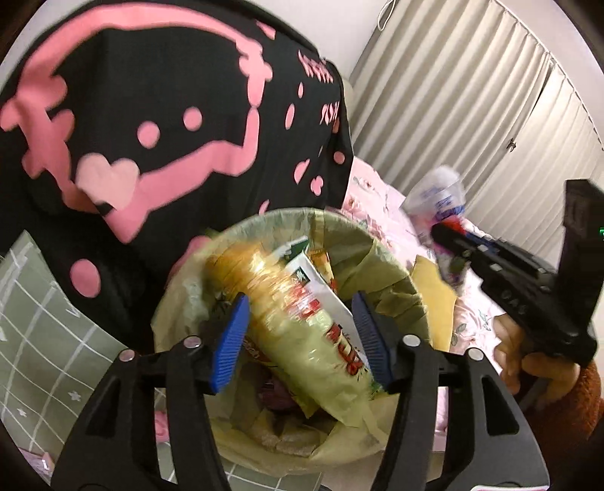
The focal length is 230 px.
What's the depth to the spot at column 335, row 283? 9.7 in
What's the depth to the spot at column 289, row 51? 12.7 in
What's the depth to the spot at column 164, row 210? 7.1 in
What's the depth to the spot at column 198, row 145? 7.3 in
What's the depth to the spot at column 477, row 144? 52.7 in
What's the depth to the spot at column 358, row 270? 9.5 in
